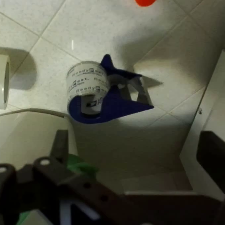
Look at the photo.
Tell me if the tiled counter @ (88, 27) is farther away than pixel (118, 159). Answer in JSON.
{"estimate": false}
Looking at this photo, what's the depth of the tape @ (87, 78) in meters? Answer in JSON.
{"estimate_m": 0.259}
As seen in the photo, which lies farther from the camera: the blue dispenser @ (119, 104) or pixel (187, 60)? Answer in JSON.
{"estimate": "pixel (187, 60)"}
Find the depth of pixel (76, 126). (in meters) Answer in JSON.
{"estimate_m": 0.363}
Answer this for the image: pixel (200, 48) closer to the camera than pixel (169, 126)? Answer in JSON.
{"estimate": true}
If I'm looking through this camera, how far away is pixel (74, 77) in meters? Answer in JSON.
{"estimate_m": 0.267}
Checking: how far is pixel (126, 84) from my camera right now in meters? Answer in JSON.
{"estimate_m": 0.296}
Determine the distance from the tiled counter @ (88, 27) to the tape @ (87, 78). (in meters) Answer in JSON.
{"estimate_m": 0.053}
